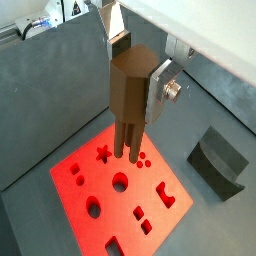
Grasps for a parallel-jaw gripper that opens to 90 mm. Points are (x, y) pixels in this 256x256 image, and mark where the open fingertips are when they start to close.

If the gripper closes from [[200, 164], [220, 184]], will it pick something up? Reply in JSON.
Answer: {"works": false, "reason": "too_narrow"}

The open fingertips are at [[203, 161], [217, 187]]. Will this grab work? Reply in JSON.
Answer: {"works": false, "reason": "finger_hits_object"}

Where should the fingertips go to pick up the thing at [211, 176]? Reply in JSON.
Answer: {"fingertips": [[214, 192], [221, 169]]}

